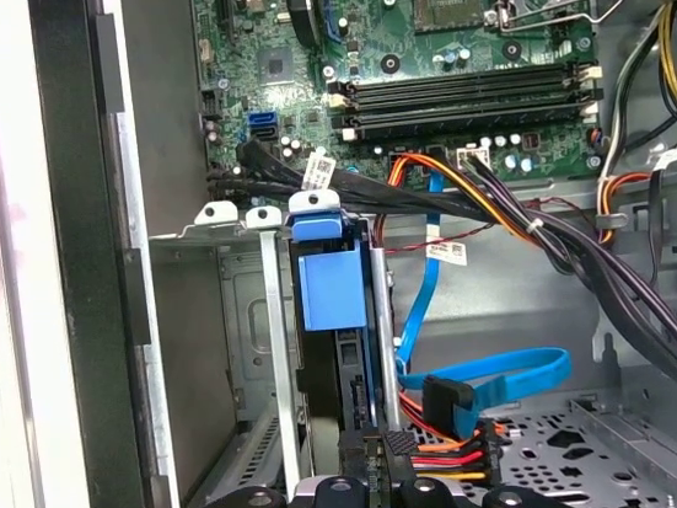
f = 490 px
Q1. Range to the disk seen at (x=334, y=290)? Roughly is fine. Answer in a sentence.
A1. The disk seen at (x=334, y=290) sits about 17 centimetres away.

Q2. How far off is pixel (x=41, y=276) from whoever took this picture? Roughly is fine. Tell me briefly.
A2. Approximately 34 centimetres.

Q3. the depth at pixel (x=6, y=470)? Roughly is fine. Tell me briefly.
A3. 34 centimetres.

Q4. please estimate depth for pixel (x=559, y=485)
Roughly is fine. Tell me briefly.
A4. Somewhere near 22 centimetres.

